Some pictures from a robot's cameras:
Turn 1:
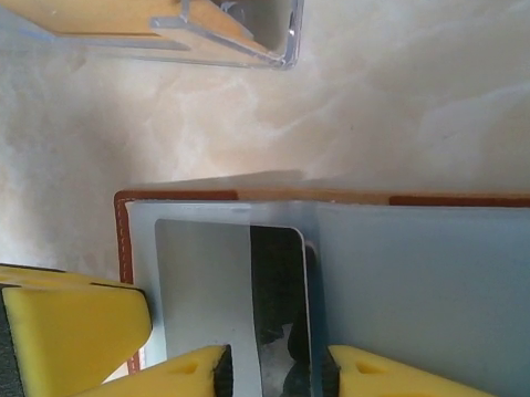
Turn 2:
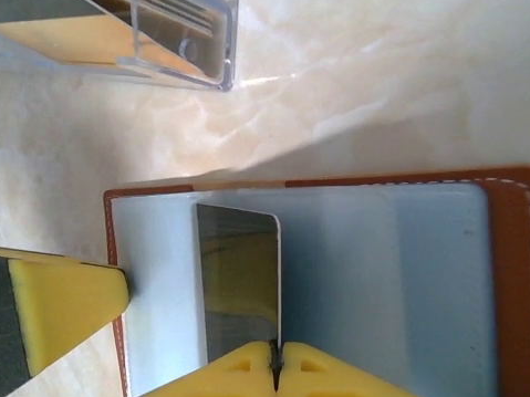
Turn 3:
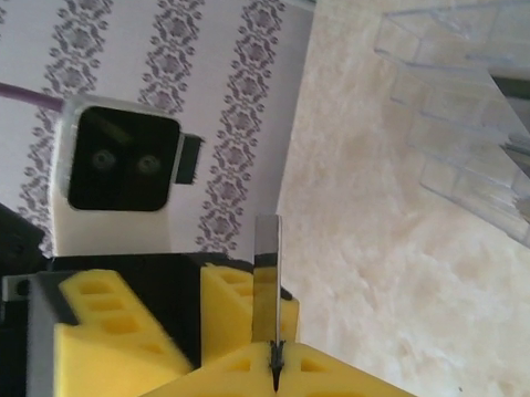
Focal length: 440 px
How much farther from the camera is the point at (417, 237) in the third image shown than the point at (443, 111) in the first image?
26.6cm
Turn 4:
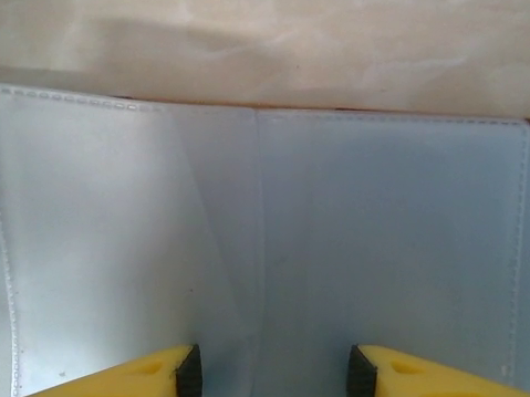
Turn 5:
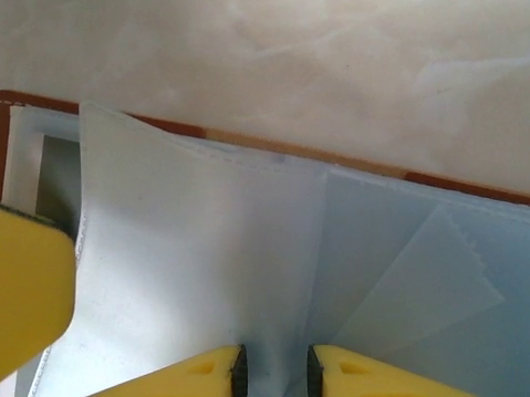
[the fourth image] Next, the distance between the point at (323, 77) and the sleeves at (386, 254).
4.0cm
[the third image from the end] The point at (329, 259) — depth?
48.3cm
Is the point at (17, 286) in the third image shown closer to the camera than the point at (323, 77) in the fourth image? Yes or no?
no
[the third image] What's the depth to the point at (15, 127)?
63.6cm
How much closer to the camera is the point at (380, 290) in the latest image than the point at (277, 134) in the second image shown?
3.4cm
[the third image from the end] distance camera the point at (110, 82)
67.1cm
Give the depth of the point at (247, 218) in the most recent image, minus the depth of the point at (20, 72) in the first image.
-9.8cm
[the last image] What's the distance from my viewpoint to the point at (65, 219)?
10.4cm
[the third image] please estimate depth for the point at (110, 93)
67.1cm
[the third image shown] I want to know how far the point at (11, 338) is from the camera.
15.6cm
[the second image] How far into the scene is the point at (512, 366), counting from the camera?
8.1cm
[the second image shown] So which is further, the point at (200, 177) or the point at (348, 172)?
the point at (200, 177)
